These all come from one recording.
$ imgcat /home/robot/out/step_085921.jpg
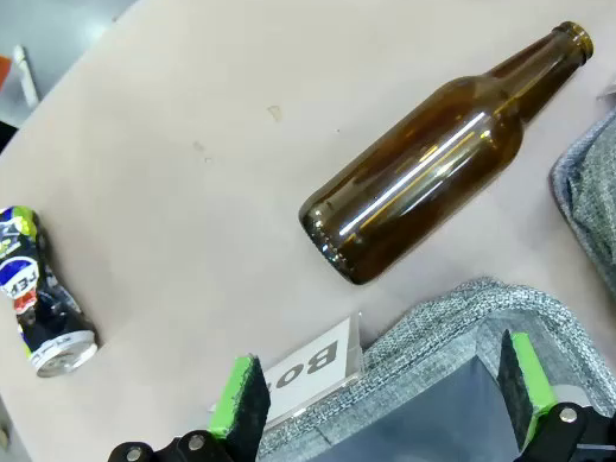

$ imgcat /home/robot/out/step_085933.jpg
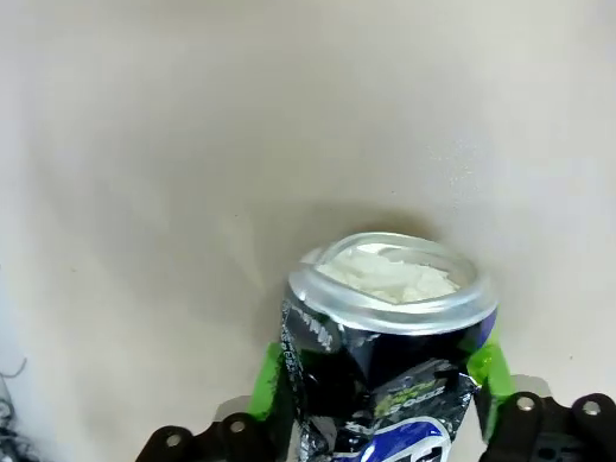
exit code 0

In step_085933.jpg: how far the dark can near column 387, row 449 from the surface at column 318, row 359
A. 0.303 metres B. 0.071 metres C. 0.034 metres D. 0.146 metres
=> C
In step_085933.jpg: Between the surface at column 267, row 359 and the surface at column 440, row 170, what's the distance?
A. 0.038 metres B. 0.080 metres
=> B
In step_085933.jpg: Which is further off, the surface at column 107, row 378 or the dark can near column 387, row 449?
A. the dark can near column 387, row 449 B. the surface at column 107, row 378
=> B
